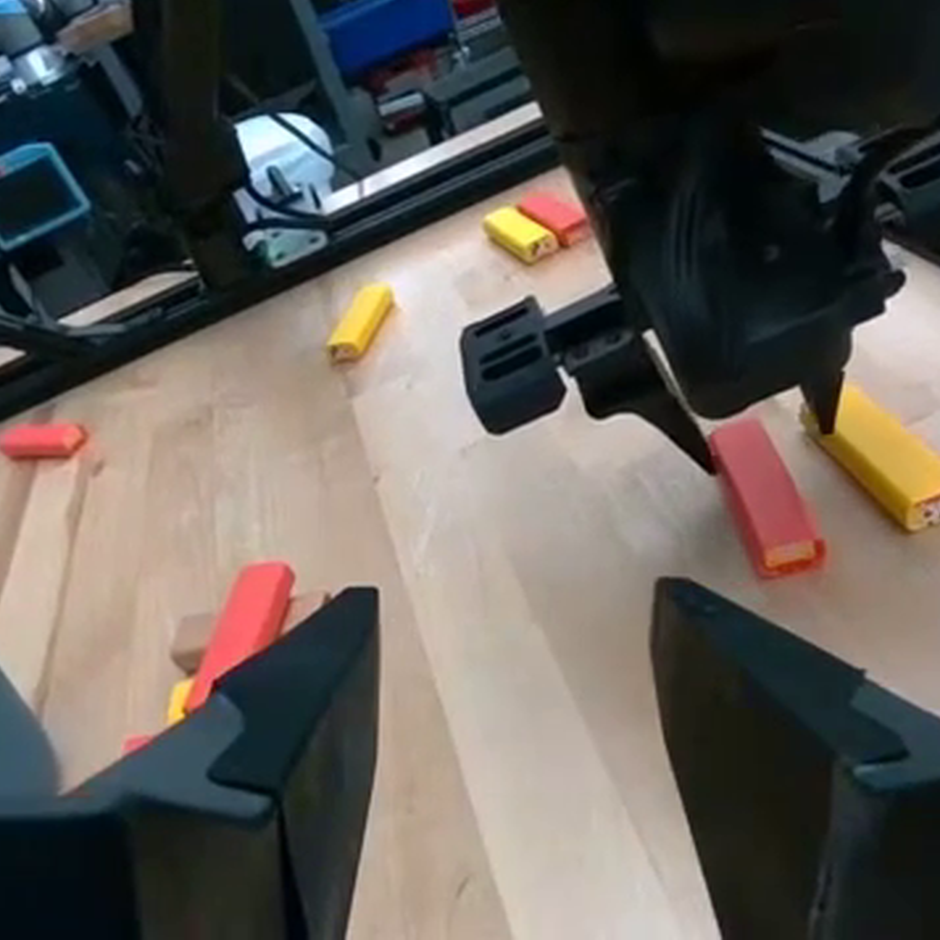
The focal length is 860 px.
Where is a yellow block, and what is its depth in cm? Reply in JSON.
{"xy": [886, 456], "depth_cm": 31.3}
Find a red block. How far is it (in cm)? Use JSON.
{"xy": [254, 609], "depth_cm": 36.1}
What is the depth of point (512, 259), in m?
0.586
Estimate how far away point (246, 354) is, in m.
0.627
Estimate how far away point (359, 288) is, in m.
0.644
